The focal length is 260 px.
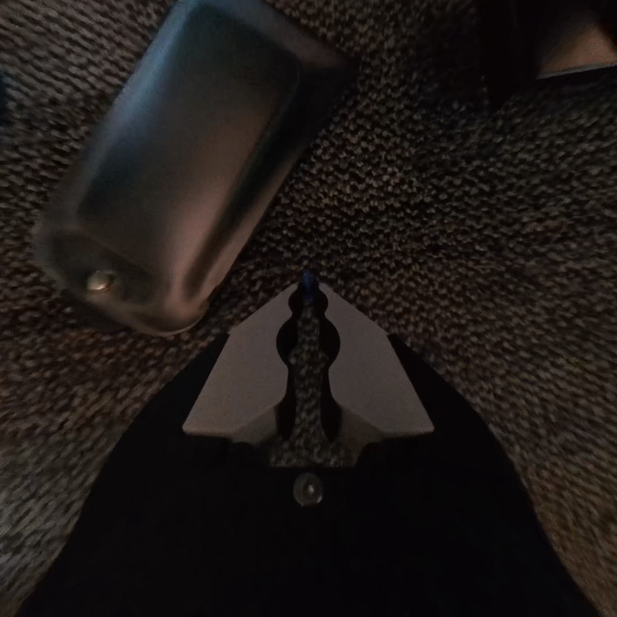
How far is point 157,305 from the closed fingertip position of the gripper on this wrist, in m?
0.091

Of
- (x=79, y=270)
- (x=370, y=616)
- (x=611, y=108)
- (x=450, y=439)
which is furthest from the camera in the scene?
(x=611, y=108)

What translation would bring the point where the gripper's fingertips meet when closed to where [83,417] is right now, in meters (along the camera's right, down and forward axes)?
(-0.150, 0.087, 0.020)

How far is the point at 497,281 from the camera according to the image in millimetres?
174

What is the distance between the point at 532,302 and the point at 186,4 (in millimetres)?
285

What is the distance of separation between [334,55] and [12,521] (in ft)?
1.207

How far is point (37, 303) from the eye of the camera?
0.168m

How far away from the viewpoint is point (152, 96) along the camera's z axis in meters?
0.154

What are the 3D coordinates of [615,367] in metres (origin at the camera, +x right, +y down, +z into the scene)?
(0.210, 0.041, 0.177)

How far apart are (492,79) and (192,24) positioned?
0.612ft

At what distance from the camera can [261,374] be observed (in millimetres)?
79

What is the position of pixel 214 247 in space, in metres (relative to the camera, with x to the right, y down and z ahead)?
(-0.058, -0.038, 0.160)

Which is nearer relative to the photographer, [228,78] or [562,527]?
[228,78]

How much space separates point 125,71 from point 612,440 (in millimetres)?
407

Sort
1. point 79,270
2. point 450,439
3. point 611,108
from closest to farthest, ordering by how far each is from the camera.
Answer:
point 450,439 → point 79,270 → point 611,108

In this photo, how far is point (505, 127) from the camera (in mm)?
169

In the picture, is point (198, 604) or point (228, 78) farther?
point (228, 78)

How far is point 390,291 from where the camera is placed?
6.81 inches

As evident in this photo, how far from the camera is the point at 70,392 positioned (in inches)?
6.75

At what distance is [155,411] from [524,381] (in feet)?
0.715

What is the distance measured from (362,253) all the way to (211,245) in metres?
0.097

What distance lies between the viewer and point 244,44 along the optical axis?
15.4 cm

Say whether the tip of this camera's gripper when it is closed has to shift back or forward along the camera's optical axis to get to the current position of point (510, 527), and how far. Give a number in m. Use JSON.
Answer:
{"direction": "back", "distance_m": 0.105}

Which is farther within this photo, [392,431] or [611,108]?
[611,108]

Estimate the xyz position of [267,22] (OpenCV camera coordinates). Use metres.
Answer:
(-0.025, -0.172, 0.155)

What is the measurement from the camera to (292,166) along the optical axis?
0.163m

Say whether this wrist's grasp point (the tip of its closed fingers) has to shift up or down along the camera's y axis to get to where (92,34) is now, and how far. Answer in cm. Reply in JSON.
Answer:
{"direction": "up", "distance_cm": 15.7}
